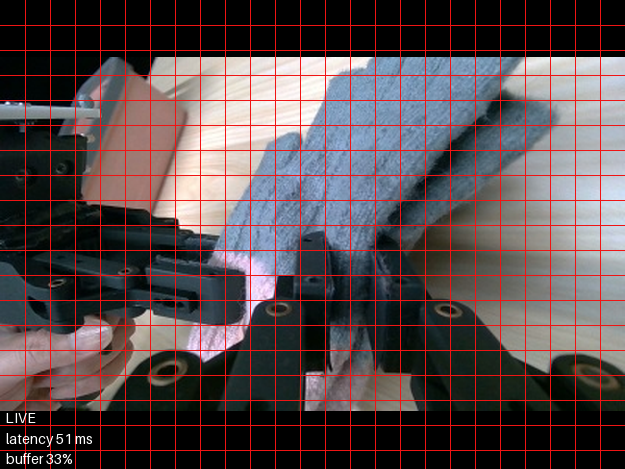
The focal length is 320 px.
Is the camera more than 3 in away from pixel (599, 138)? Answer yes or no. Yes.
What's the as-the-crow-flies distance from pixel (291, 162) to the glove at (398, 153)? Approximately 2.4 in.
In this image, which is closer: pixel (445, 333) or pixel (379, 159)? Pixel (445, 333).
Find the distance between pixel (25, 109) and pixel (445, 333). Approximately 7.5 in.
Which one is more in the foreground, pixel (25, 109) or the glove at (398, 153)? The glove at (398, 153).
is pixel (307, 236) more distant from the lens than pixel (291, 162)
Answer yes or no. No.
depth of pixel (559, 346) Approximately 4.3 in.
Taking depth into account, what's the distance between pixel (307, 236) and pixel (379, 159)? Approximately 1.2 in.
